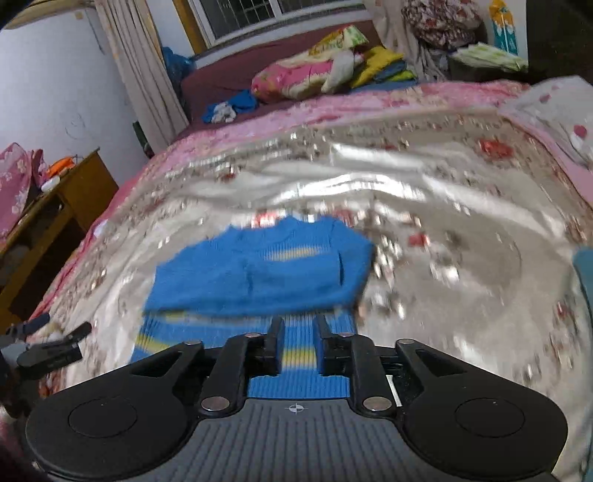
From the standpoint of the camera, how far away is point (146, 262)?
1.757ft

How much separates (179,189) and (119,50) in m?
2.050

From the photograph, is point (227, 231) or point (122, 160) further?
point (122, 160)

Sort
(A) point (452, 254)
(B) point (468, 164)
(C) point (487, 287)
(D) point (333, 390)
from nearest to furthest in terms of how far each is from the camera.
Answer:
(D) point (333, 390) → (C) point (487, 287) → (A) point (452, 254) → (B) point (468, 164)

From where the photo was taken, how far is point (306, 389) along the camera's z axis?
26.6 cm

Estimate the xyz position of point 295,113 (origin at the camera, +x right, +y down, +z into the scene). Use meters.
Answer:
(-0.004, -0.561, 0.986)

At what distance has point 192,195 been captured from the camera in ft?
2.249

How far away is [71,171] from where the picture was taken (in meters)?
1.076

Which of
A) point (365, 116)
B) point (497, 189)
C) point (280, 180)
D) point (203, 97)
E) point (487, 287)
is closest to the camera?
point (487, 287)

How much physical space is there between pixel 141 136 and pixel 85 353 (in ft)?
7.730

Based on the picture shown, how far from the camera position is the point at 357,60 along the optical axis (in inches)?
49.81

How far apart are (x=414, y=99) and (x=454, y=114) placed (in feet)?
0.699

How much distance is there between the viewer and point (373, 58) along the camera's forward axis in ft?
4.329

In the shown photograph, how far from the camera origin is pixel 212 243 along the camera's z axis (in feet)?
1.640

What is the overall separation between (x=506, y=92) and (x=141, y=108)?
247.0cm

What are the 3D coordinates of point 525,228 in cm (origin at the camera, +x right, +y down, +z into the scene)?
(36.8, -4.4, 33.0)

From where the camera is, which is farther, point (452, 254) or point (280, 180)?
point (280, 180)

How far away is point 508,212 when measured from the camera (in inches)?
14.30

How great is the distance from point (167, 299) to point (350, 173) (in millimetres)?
412

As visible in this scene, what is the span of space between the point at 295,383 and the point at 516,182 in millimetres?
537

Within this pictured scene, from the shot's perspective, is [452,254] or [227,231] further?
[227,231]

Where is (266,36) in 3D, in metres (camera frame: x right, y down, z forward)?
(-0.235, -1.684, 1.618)

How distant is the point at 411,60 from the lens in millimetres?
1318
